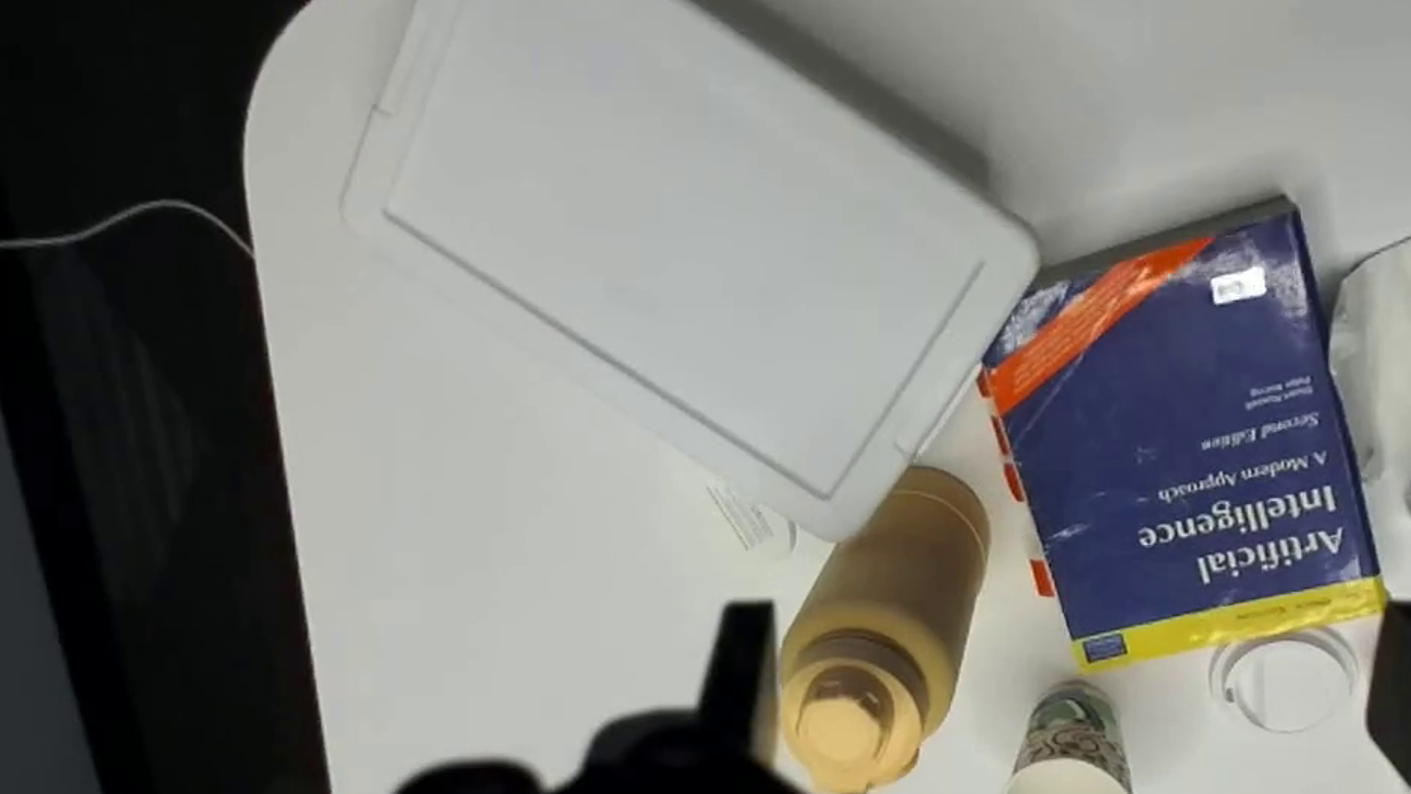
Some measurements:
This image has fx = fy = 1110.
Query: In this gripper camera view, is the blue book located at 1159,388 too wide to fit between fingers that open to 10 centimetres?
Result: yes
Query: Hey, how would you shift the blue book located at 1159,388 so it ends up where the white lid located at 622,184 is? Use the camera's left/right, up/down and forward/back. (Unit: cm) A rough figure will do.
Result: left 29, up 10, back 6
